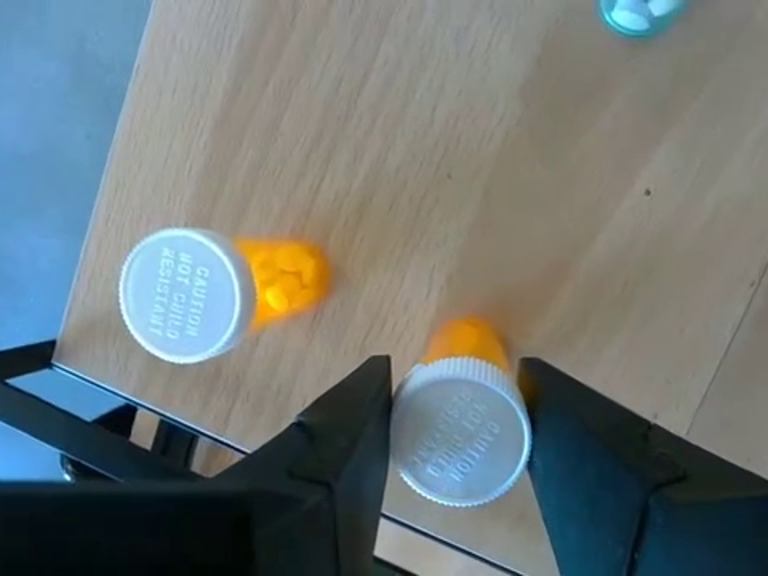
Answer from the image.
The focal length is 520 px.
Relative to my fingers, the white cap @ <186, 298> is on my left.
